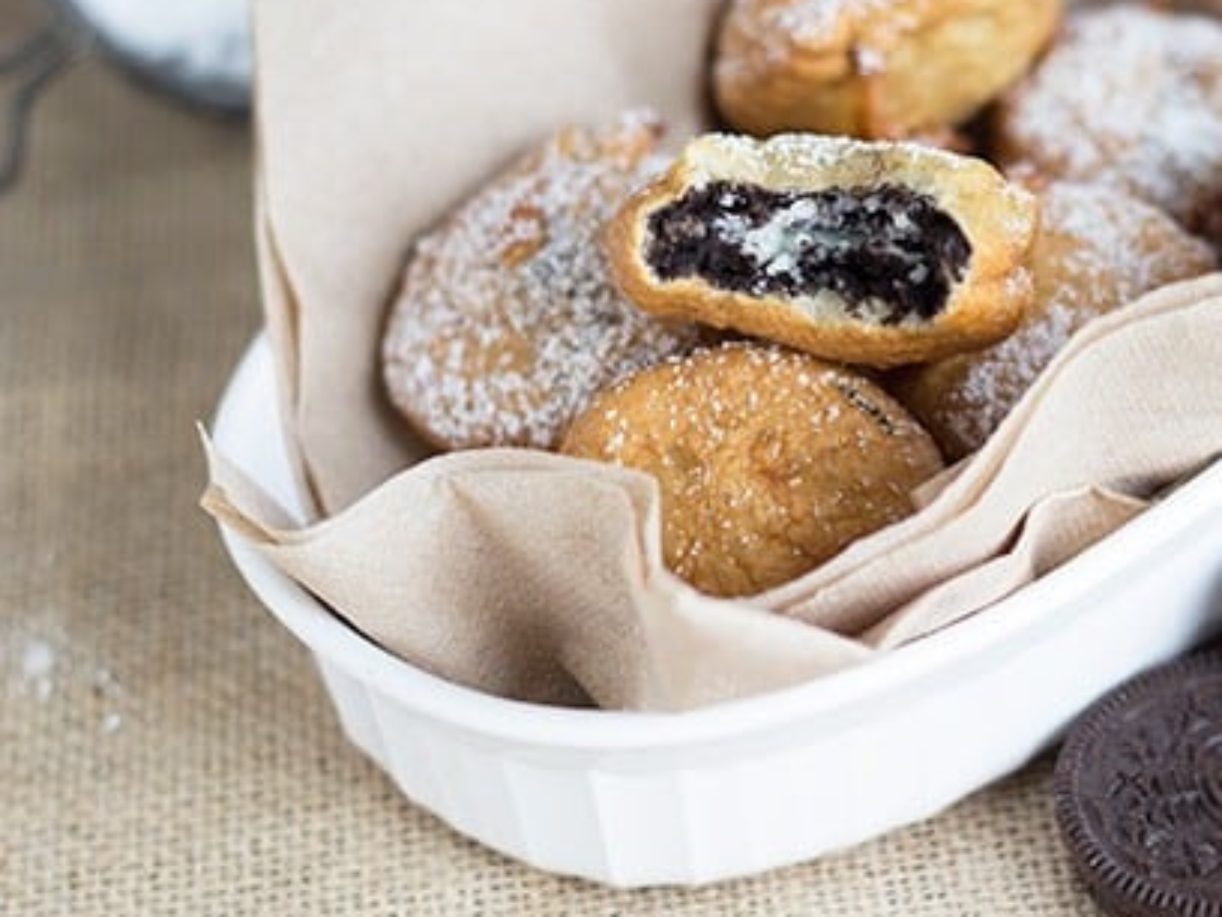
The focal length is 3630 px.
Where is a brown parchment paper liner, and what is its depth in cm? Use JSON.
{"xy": [636, 10], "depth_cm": 52.4}
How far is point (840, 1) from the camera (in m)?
0.49
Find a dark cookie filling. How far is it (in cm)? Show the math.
Position in the image: (816, 247)
Opposite edges: (648, 229), (968, 262)
Size in pixels = √((968 - 648)² + (262 - 229)²) = 322 px
Physical size ≈ 3.9 cm
Distance = focal length × physical size / size in pixels = 3630 × 3.9 / 322 = 44.0 cm
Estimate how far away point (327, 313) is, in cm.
48.4
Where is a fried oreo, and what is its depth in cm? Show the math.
Position in the image: (831, 247)
Opposite edges: (609, 229), (1025, 262)
Size in pixels = √((1025 - 609)² + (262 - 229)²) = 417 px
Physical size ≈ 5.1 cm
Distance = focal length × physical size / size in pixels = 3630 × 5.1 / 417 = 44.4 cm
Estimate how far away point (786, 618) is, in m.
0.41
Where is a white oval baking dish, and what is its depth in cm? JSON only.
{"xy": [891, 699], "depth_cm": 42.7}
